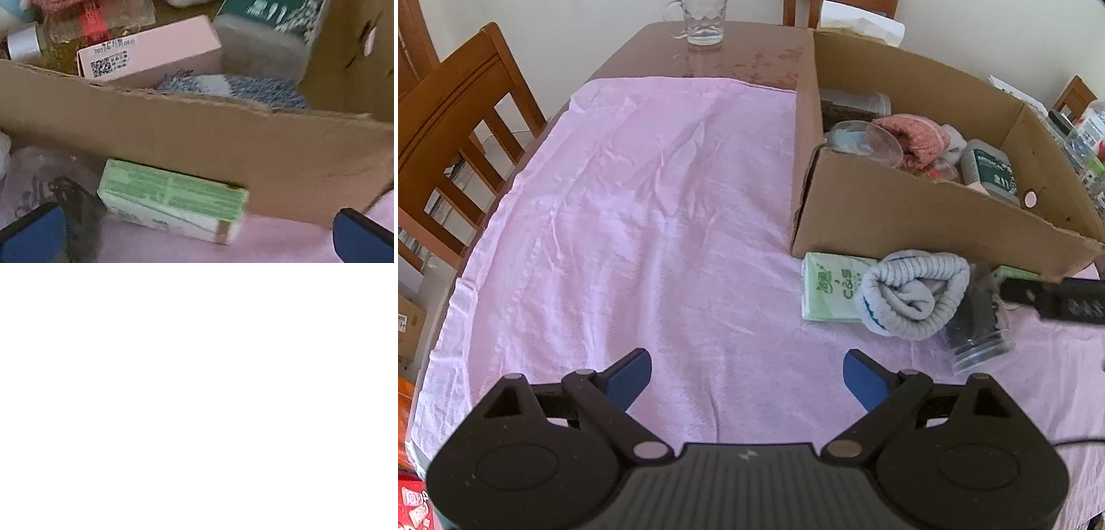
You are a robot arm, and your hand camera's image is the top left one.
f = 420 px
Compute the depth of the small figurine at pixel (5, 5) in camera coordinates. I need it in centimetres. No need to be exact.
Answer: Its depth is about 25 centimetres.
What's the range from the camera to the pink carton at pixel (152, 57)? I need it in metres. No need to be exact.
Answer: The depth is 0.22 metres.
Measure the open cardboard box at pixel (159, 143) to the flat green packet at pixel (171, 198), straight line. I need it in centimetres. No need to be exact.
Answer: My estimate is 3 centimetres.
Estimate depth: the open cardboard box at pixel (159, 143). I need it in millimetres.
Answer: Around 158 millimetres.
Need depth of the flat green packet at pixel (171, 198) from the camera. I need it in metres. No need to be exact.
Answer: Maybe 0.17 metres.
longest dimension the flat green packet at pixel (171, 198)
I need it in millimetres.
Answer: Around 64 millimetres, longest side.
